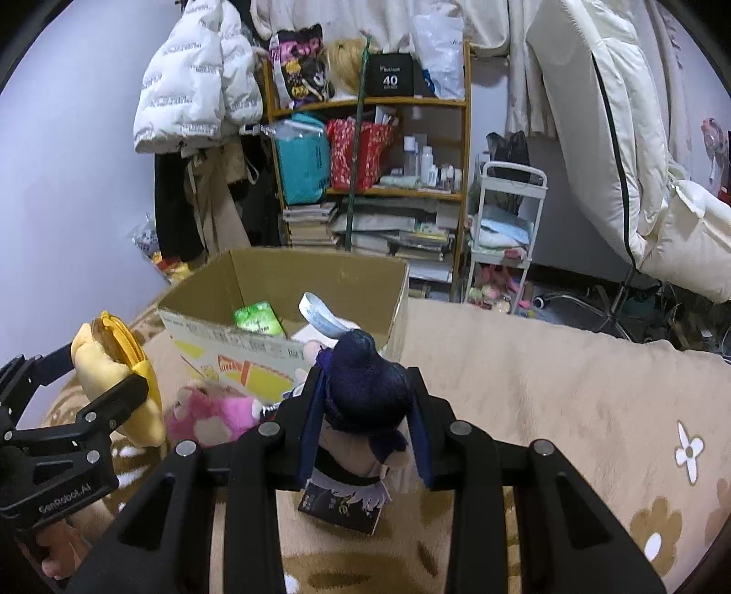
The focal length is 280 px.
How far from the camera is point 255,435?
7.1 centimetres

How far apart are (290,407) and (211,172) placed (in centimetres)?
110.1

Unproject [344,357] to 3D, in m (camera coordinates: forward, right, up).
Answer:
(0.107, -0.008, -0.021)

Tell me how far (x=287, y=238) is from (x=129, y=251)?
73.6 cm

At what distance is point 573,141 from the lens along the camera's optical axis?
0.547m

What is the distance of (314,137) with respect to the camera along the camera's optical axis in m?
0.806

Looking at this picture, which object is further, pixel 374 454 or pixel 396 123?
pixel 396 123

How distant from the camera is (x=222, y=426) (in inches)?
8.70

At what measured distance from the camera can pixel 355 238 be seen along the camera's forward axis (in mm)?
1060

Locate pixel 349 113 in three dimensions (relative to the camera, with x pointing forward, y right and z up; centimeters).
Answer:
(81.2, -5.3, 65.4)

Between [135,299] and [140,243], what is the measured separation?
0.290 meters

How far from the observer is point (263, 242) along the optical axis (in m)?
1.207

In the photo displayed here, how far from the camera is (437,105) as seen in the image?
0.726 m

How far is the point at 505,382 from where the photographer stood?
292mm

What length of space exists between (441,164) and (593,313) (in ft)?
2.907

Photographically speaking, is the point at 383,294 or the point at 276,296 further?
the point at 276,296

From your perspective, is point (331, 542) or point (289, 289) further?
point (289, 289)

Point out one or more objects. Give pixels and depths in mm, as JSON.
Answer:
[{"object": "beige flowered blanket", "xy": [571, 402], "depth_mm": 252}, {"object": "dark-haired doll", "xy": [361, 389], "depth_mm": 101}, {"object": "green packet", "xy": [258, 320], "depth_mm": 338}, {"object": "small dark box", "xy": [341, 510], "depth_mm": 181}, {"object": "pink plush", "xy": [215, 411], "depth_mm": 226}, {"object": "white cart", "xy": [507, 220], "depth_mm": 827}]
